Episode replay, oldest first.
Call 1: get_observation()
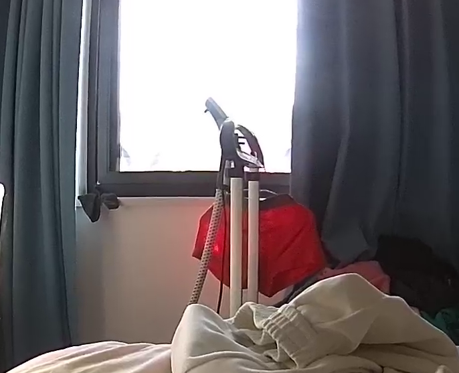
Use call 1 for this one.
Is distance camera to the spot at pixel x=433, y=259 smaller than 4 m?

yes

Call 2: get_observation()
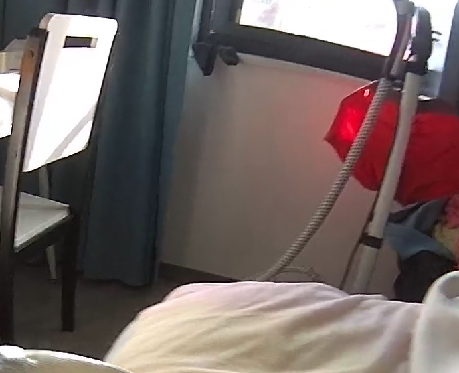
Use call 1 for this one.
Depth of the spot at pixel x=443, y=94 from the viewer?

1.74 m

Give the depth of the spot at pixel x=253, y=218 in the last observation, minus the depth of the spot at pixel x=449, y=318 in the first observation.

0.42 m

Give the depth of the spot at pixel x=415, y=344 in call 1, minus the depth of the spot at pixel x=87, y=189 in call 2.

-0.99 m

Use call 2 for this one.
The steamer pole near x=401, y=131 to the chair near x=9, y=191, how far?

0.85 m

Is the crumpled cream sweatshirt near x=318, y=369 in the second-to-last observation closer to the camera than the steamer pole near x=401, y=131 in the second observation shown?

yes

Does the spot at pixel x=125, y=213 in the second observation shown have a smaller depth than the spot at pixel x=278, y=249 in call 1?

no

